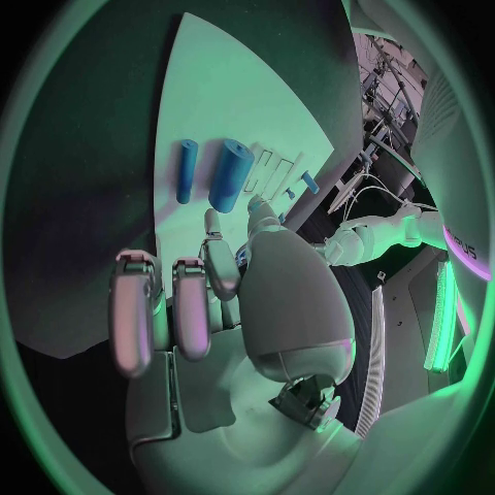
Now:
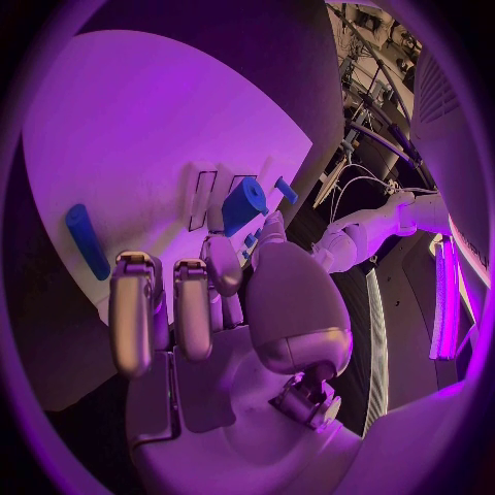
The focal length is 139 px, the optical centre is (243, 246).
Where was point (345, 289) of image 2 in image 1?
[351, 300]
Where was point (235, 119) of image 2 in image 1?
[285, 119]
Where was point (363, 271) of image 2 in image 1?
[370, 287]
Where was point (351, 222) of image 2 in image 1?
[360, 223]
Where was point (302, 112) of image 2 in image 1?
[328, 122]
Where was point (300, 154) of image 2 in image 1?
[323, 155]
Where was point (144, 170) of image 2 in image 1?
[230, 134]
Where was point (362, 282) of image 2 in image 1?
[368, 297]
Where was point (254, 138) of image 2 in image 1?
[293, 135]
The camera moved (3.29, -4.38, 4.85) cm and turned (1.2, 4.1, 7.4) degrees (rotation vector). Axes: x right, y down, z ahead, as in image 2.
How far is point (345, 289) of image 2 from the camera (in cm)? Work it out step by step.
In image 1: (351, 300)
Lens distortion: too large to triangulate
Estimated depth ≈ 153.3 cm
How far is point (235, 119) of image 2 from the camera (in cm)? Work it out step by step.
In image 1: (285, 119)
Lens distortion: too large to triangulate
Estimated depth ≈ 10.1 cm
